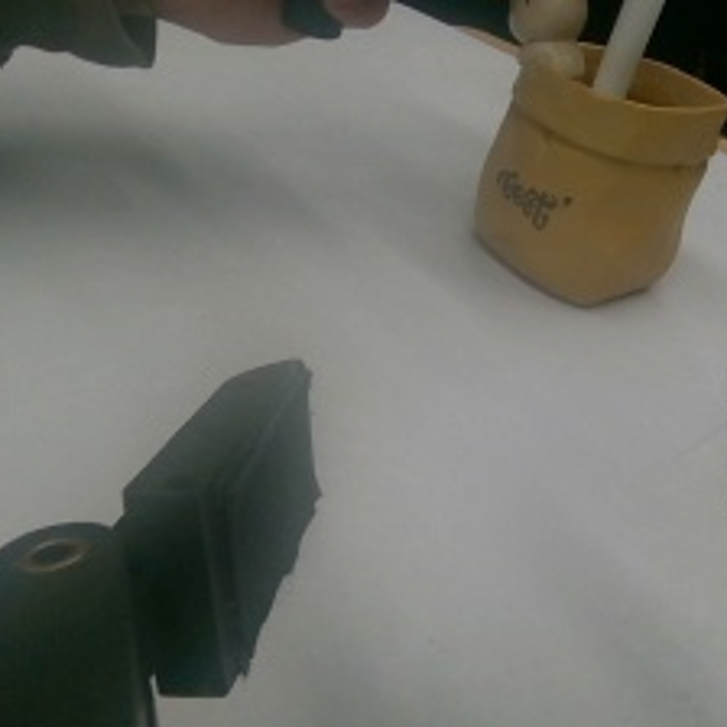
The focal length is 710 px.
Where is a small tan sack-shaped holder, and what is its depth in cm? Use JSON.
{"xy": [598, 160], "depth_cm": 23.8}
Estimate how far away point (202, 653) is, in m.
0.072
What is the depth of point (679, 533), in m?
0.188
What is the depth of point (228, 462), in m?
0.073
